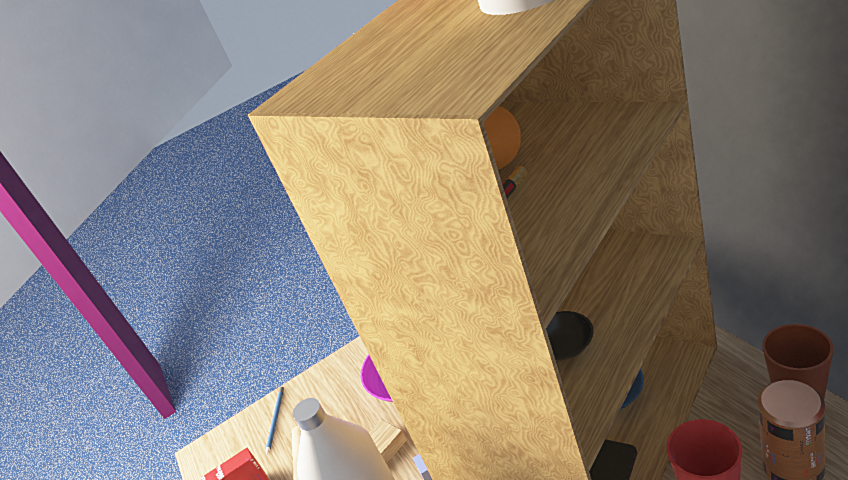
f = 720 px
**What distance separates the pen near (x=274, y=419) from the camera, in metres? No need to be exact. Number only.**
1.18

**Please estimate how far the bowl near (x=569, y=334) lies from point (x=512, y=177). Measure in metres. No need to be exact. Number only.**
0.21

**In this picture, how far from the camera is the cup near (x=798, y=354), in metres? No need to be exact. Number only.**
0.90

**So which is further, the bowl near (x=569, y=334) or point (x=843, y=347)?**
point (x=843, y=347)

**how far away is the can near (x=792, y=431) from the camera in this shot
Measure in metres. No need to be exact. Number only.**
0.77

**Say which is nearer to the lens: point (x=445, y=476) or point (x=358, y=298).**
point (x=358, y=298)

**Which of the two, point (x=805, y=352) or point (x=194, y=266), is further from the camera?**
point (x=194, y=266)

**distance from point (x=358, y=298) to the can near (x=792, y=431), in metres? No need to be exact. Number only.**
0.48

